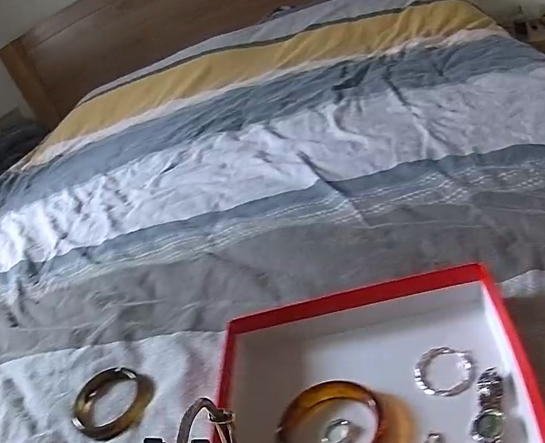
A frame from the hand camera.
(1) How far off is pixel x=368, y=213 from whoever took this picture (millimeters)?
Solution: 510
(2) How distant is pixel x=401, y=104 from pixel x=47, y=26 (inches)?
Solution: 62.3
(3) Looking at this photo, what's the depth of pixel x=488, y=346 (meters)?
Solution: 0.303
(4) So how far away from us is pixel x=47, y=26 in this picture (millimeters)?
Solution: 1695
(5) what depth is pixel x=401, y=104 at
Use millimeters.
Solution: 786
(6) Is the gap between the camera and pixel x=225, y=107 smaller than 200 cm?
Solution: yep
